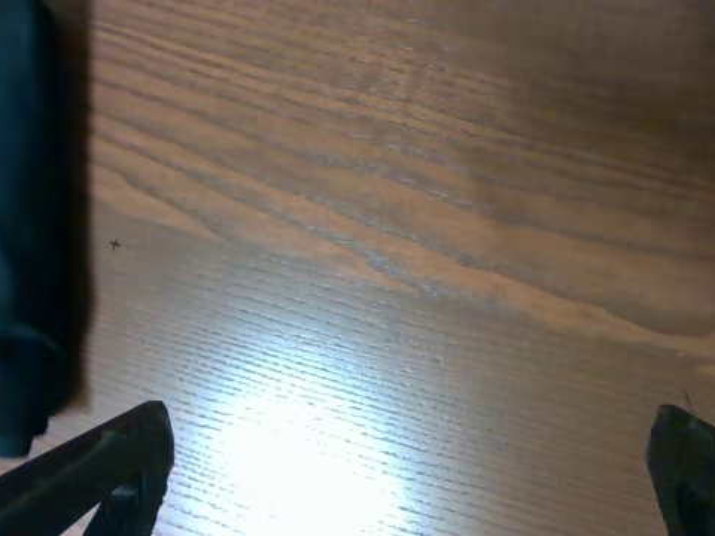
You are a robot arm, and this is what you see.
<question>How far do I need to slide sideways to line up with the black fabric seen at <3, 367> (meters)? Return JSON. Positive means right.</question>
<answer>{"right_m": -0.208}</answer>
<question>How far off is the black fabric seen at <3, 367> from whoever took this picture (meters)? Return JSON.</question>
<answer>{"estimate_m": 0.244}</answer>
